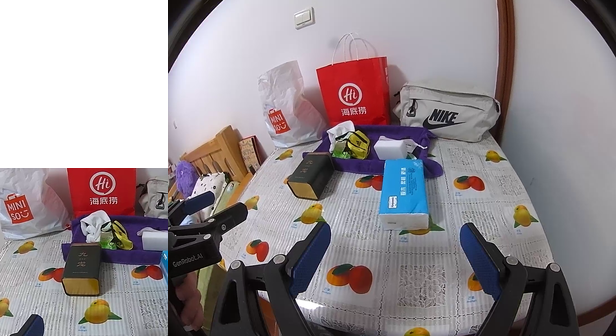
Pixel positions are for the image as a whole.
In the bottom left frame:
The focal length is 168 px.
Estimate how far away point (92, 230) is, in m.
0.514
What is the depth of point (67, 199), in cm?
62.9
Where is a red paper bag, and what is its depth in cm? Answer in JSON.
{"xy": [101, 183], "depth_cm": 50.6}
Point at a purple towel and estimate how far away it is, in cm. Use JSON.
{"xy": [133, 254], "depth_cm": 43.6}
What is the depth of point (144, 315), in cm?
34.0
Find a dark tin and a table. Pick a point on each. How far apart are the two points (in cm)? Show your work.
Dark tin: pixel (81, 268), depth ~ 35.4 cm
Table: pixel (111, 325), depth ~ 32.4 cm
Difference across the image ~ 13.2 cm
Depth difference = 35.4 - 32.4 = 3.0 cm
Distance = sqrt(difference across the image**2 + depth difference**2) = sqrt(13.2**2 + 3.0**2) = 13.5 cm
